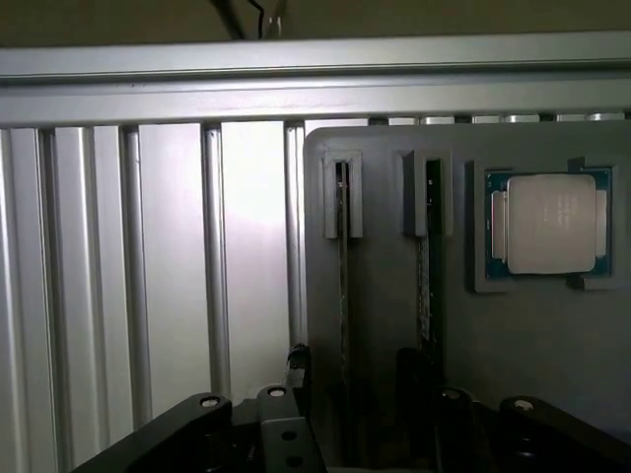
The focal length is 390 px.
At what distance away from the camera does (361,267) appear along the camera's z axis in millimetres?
174

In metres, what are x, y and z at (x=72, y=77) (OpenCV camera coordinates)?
(-0.115, -0.078, 0.182)

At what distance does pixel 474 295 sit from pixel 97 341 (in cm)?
18.3

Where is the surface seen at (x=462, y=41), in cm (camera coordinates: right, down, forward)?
(6.9, -9.3, 18.0)

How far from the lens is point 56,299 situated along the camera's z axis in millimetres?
191

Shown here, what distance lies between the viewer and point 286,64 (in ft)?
0.595

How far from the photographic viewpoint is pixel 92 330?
19.1 cm

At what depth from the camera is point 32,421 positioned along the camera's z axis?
192mm

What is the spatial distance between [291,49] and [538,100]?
119 mm

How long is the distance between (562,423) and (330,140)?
13.2 centimetres

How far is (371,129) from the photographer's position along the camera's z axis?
0.173 metres

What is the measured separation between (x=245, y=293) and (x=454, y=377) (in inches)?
4.15

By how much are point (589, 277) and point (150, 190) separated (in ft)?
0.665

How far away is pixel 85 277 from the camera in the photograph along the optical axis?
0.621 ft

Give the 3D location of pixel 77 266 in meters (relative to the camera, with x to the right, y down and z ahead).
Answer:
(-0.117, 0.013, 0.189)

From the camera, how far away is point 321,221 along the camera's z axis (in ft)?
0.560

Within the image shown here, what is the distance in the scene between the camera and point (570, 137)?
17.2 cm

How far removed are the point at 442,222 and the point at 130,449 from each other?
12.4 cm
